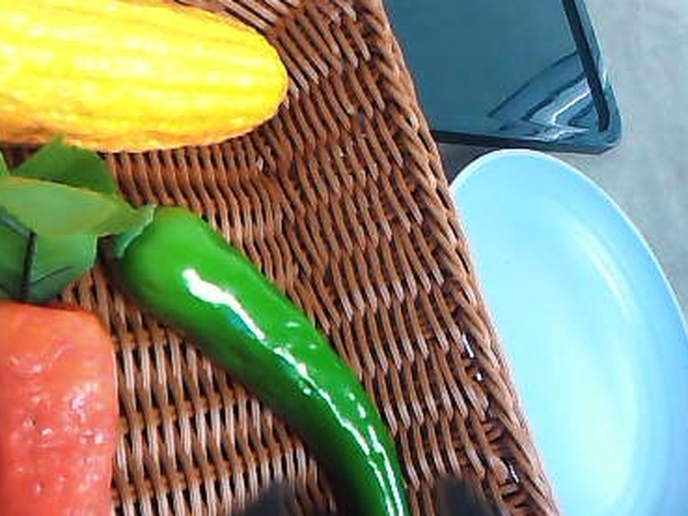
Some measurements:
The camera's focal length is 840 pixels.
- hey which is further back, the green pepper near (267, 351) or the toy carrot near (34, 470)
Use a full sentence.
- As for the green pepper near (267, 351) and the toy carrot near (34, 470), the farther away is the green pepper.
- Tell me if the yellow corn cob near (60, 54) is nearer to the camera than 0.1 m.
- no
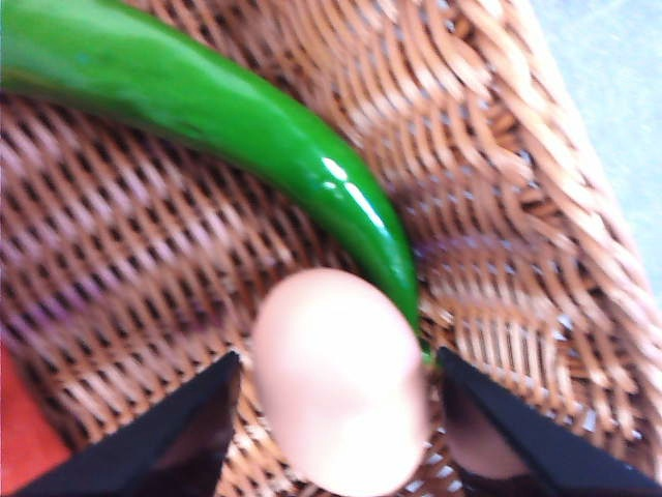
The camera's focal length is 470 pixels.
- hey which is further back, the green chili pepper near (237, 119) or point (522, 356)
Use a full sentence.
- As for the green chili pepper near (237, 119) and point (522, 356), the farther away is point (522, 356).
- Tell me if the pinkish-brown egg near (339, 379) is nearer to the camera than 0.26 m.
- yes
